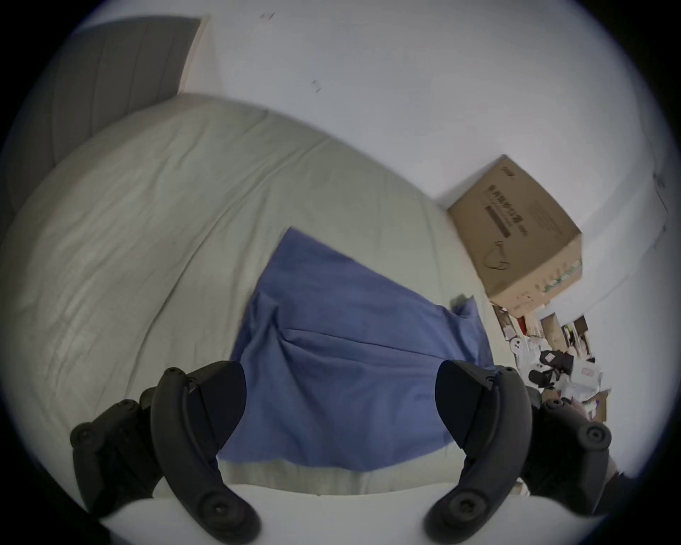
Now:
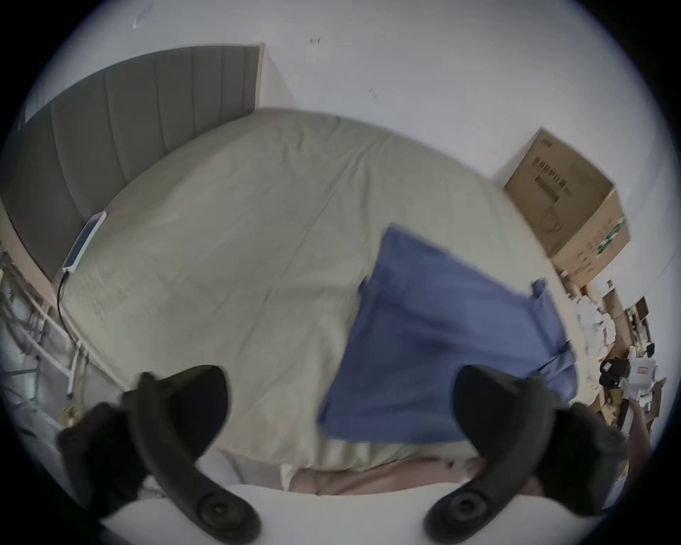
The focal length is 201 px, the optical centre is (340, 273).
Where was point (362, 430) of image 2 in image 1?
moved
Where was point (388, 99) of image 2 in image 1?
[332, 96]
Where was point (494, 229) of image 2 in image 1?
[431, 280]
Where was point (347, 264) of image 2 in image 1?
hidden
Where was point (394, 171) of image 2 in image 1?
[306, 196]
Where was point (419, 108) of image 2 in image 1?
[366, 111]
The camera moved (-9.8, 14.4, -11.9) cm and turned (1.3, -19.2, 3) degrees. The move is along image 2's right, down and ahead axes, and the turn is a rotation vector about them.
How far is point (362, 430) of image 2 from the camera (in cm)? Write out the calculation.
In image 1: it moved, so can't triangulate
Depth by eye ≈ 16.4 cm
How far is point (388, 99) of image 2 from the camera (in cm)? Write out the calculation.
In image 1: (332, 96)
Lens distortion: too large to triangulate
Depth by eye ≈ 72.3 cm
